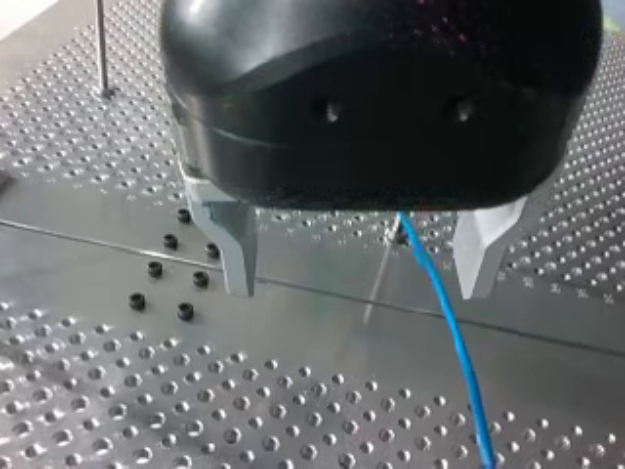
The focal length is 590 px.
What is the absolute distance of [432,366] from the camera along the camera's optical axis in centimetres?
36.2

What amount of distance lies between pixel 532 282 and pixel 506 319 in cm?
5.2

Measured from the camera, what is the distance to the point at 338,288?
0.403 m

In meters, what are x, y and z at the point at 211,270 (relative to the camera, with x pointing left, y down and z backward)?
(0.068, 0.024, -0.398)

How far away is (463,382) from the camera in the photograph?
355mm

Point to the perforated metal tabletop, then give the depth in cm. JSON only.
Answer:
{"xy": [40, 391], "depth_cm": 30.9}

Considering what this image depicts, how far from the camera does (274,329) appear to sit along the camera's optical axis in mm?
366

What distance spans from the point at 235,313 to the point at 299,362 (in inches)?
2.10

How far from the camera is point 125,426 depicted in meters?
0.300

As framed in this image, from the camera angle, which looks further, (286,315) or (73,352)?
(286,315)

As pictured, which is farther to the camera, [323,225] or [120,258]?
[323,225]

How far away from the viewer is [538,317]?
41.1 cm

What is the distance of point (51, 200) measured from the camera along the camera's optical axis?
1.403ft

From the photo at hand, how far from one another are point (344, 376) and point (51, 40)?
1.613 feet

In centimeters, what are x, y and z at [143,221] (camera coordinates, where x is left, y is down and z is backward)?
(12.1, -0.9, -42.5)

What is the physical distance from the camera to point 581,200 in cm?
54.0

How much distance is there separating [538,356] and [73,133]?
0.397 meters
